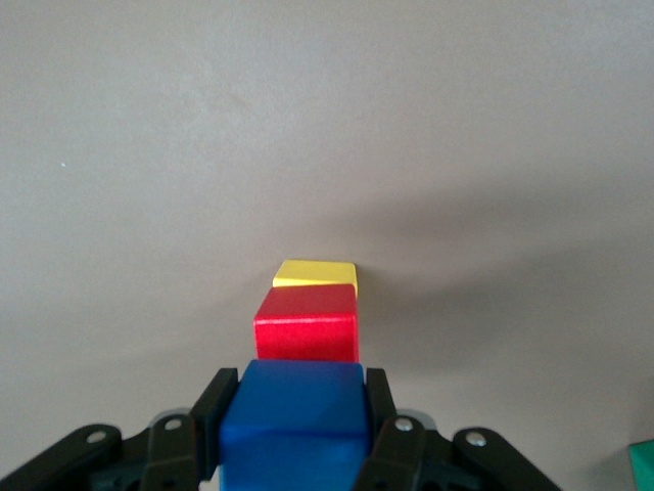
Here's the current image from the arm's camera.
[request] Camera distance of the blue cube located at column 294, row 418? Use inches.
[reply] Roughly 5 in
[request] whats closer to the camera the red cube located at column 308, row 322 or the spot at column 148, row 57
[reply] The red cube located at column 308, row 322
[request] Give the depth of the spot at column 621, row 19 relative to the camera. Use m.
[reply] Roughly 0.24 m
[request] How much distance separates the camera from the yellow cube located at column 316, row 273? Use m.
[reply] Roughly 0.25 m
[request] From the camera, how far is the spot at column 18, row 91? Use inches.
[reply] Roughly 10 in
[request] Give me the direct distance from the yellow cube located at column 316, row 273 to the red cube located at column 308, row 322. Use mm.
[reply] Roughly 67 mm
